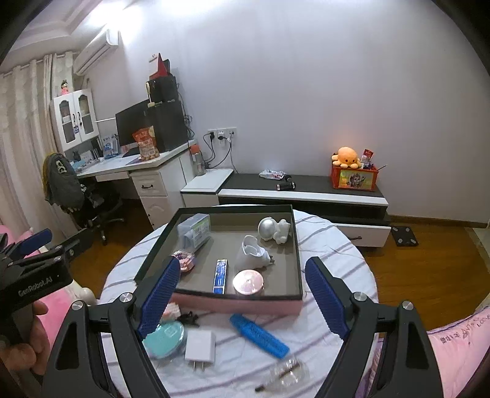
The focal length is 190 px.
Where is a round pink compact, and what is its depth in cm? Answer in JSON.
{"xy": [248, 282], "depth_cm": 26.1}
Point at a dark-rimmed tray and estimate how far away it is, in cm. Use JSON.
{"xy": [295, 245], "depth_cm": 31.8}
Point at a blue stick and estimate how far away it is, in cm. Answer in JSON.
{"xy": [220, 276], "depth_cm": 31.9}
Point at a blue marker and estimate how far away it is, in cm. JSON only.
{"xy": [259, 335], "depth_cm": 22.5}
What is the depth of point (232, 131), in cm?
139.7
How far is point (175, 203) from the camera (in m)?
1.33
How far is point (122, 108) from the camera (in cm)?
151.1
